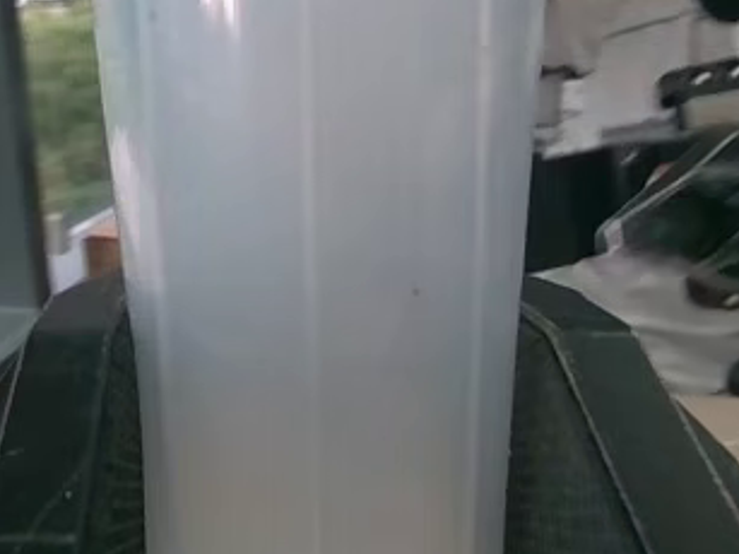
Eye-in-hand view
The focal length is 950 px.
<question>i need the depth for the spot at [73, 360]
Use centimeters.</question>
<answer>7.4 cm</answer>
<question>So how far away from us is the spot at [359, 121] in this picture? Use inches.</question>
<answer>2.7 in</answer>
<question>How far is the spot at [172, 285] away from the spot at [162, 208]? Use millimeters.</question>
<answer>6 mm</answer>
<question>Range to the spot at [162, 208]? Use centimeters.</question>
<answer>7.4 cm</answer>
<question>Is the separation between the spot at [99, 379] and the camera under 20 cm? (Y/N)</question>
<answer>Y</answer>
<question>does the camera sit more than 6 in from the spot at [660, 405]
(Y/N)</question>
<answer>N</answer>
